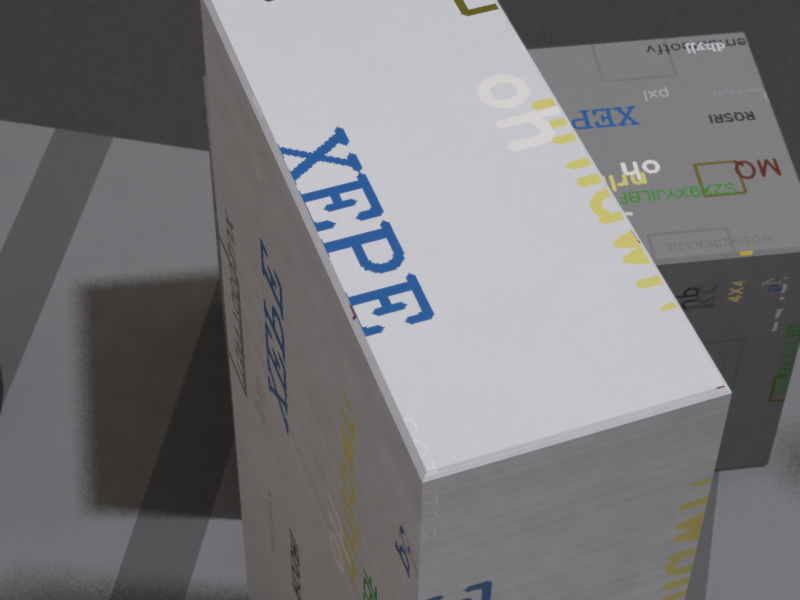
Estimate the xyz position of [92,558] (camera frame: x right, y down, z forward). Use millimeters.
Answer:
(-66, 55, 423)

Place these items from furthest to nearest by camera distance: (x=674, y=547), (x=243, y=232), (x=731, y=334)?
1. (x=731, y=334)
2. (x=243, y=232)
3. (x=674, y=547)

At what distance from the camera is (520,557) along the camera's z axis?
0.788 feet

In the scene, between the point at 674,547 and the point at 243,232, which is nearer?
the point at 674,547

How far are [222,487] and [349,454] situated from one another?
18.3 cm

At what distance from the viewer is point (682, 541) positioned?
9.90 inches

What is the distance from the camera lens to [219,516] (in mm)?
430

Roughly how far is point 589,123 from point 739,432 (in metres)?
0.077

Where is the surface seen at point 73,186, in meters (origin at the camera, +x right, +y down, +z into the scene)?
(-0.082, -0.028, 0.495)

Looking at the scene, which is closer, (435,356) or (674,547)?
(435,356)

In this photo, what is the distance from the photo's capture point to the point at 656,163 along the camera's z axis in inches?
15.78

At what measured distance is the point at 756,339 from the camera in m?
0.406

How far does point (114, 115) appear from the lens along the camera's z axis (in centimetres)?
148.5

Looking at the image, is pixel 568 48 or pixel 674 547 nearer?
pixel 674 547

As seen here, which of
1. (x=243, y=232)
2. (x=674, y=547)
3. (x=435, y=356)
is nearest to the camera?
(x=435, y=356)

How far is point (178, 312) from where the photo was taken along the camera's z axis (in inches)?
18.44

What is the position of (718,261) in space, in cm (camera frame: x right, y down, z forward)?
(6.2, -0.7, 38.5)

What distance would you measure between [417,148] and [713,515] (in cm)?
20.2

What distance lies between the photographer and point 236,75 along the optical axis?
265 millimetres

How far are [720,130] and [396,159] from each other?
0.169 metres

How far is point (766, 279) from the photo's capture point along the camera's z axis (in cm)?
39.2

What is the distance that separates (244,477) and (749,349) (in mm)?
115
